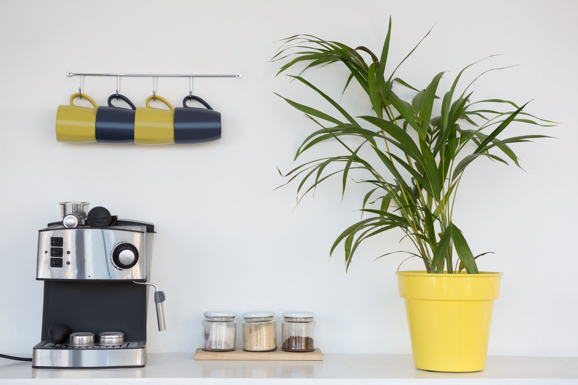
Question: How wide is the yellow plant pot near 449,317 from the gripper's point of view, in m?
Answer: approx. 0.186 m

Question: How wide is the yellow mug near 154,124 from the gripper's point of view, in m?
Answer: approx. 0.088 m

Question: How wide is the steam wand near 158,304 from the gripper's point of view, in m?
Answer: approx. 0.016 m

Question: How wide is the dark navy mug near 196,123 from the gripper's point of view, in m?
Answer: approx. 0.099 m

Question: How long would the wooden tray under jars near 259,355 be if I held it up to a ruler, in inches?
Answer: approx. 10.3 in

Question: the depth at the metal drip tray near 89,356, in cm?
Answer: approx. 119.9 cm

